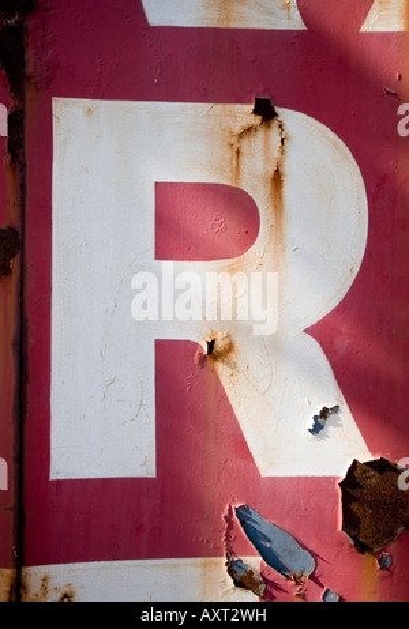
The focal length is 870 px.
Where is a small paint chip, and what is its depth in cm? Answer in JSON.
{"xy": [276, 545], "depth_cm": 67.5}
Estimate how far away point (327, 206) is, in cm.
68.2
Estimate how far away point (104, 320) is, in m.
0.673
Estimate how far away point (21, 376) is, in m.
0.668
